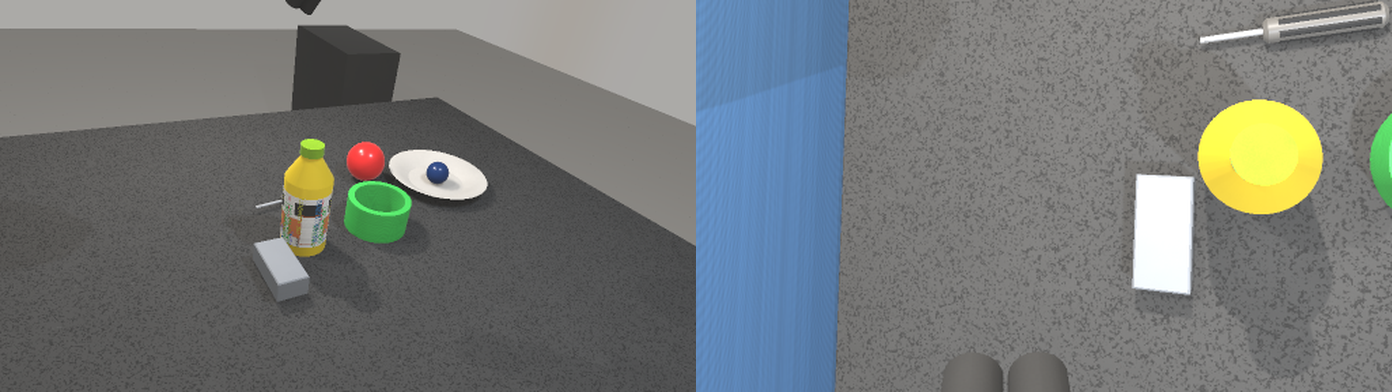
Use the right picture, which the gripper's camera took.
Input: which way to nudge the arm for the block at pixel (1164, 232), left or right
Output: Right.
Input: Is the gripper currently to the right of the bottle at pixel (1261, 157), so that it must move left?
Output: No.
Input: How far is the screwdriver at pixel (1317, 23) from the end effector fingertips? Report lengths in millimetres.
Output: 360 millimetres.
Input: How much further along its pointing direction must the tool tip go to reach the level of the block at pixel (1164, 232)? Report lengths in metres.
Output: 0.259 metres.
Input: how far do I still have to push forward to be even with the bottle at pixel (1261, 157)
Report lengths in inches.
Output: 5.9 inches.
